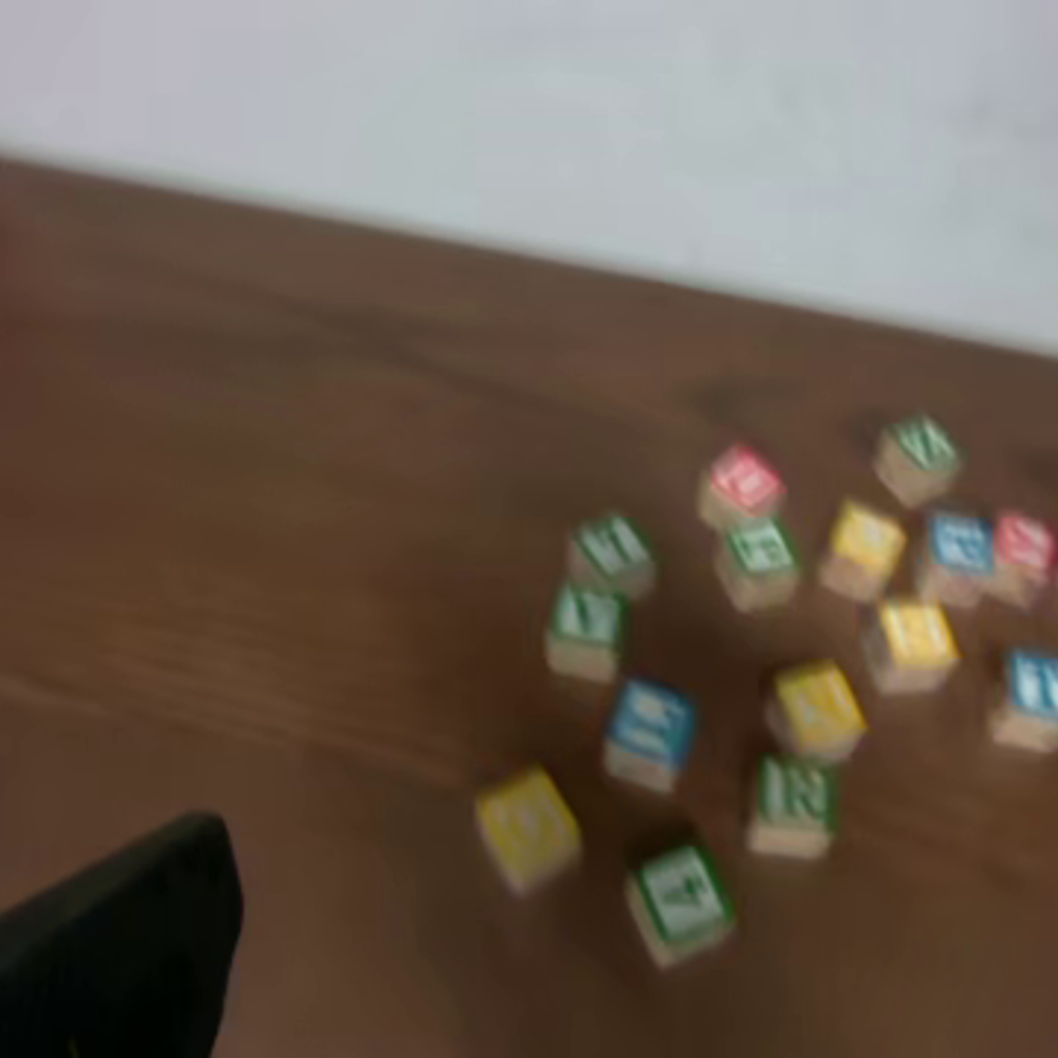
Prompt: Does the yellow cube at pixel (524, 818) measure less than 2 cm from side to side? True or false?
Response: False

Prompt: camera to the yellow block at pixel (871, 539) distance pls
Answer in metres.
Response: 0.47 m

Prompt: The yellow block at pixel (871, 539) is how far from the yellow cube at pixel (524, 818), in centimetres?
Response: 21 cm

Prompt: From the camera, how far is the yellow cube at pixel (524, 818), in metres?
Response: 0.37 m

